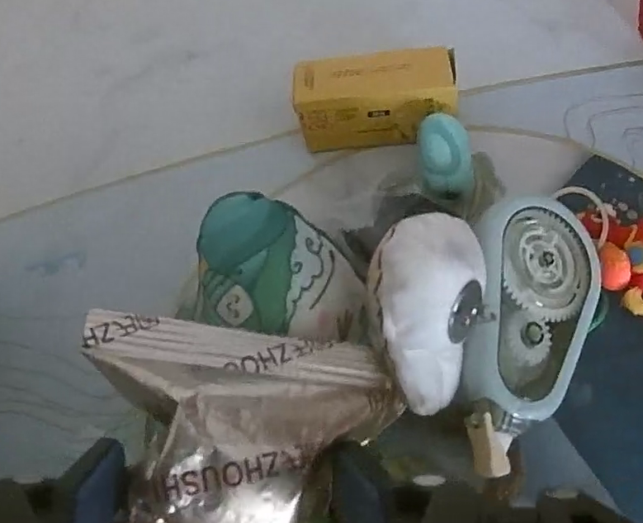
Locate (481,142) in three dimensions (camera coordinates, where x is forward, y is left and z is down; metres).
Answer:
(0.271, -0.074, -0.054)

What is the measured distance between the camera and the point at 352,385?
159mm

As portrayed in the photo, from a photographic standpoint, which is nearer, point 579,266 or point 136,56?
point 579,266

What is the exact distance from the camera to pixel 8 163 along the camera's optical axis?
1.093 feet

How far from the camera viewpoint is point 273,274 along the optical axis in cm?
18.3

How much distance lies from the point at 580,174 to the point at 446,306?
0.13m

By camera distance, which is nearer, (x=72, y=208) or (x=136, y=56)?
(x=72, y=208)

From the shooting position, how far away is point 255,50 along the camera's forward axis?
340mm

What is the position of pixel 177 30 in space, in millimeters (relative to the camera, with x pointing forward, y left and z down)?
(371, 89, -151)

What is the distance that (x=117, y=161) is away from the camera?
310 mm

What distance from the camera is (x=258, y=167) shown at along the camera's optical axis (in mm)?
287

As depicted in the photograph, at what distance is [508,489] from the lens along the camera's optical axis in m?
0.17

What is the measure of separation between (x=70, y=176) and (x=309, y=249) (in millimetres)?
186

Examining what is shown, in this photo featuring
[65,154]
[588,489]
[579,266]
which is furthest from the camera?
[65,154]

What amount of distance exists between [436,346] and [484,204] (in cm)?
10.3

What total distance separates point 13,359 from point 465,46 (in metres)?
0.28

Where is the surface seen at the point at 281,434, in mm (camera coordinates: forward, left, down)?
(139, 9, 40)

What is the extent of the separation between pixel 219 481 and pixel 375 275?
2.72 inches

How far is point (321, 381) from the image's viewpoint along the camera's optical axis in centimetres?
15.2

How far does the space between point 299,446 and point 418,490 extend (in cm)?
5.3

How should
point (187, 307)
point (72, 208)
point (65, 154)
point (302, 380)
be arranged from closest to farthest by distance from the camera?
point (302, 380), point (187, 307), point (72, 208), point (65, 154)

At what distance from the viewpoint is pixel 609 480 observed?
18.1 centimetres

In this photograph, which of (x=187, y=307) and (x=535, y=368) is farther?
(x=187, y=307)
